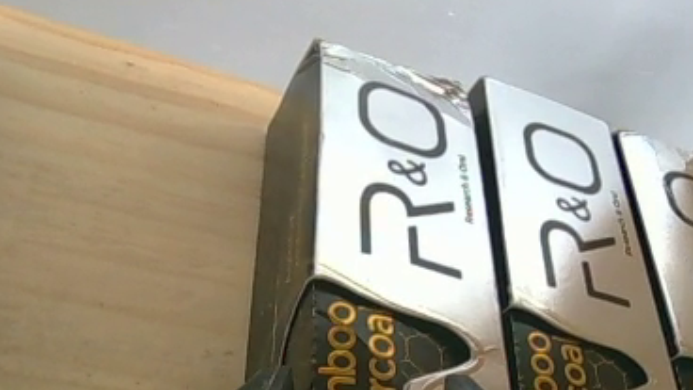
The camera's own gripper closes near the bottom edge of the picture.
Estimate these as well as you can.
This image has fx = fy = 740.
| fingertip distance (the dark silver toothpaste carton near [373, 268]) | 27 mm |
